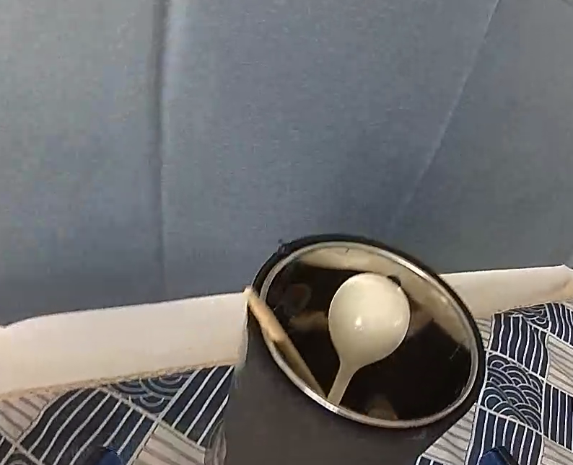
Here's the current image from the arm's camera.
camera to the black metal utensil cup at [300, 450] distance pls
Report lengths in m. 0.158 metres
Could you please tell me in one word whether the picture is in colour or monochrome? Colour
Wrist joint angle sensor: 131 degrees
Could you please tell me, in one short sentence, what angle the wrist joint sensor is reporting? The wrist joint sensor is reporting 131 degrees.
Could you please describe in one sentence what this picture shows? The picture shows a dark cylindrical container with a pale ladle-like utensil and a wooden handle or stick in it, standing on navy and white patterned fabric in front of a blue-grey padded-looking surface.
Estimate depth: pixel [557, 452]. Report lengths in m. 0.316 metres
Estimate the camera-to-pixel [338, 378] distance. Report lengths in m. 0.217 metres
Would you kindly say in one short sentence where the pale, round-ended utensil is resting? It is resting inside the dark round container.
